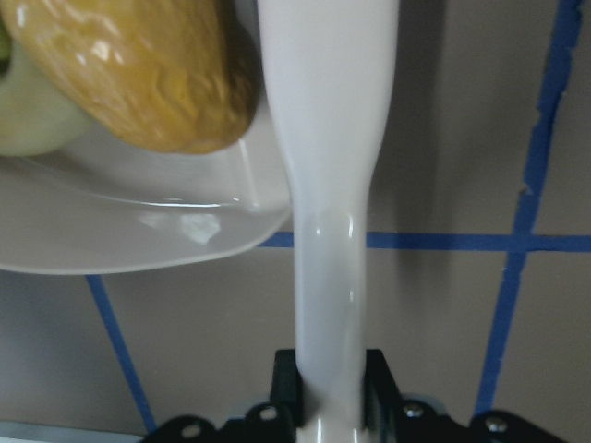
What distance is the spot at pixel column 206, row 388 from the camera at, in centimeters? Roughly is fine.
It's about 30 centimeters away.
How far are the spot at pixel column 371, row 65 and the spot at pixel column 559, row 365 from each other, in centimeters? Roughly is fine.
Roughly 22 centimeters.
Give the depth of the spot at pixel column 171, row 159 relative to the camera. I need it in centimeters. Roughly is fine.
Somewhere near 21 centimeters.
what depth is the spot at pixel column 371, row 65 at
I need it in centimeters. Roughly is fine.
12 centimeters, roughly.
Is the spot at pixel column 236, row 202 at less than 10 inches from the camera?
yes
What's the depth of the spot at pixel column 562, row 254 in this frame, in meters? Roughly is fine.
Its depth is about 0.21 meters.
